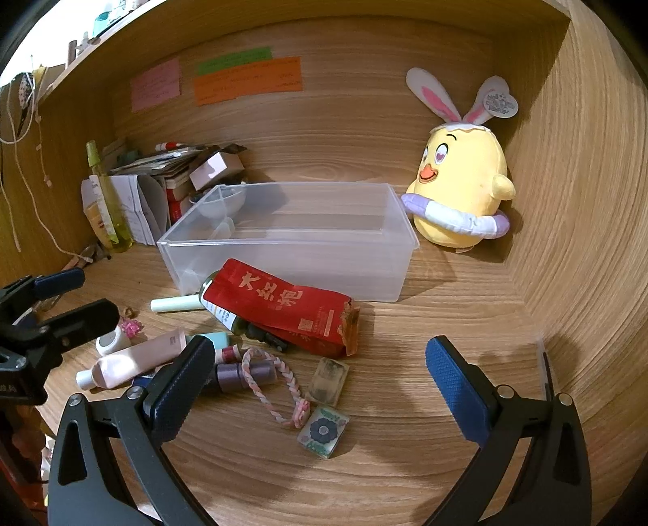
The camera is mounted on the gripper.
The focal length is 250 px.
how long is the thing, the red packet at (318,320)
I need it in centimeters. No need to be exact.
13 centimeters
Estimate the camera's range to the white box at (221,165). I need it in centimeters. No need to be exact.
36 centimeters
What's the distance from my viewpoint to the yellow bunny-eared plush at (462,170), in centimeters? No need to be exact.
24 centimeters
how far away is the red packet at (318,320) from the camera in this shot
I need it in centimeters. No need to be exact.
20 centimeters
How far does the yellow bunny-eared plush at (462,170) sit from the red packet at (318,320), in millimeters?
234 millimeters
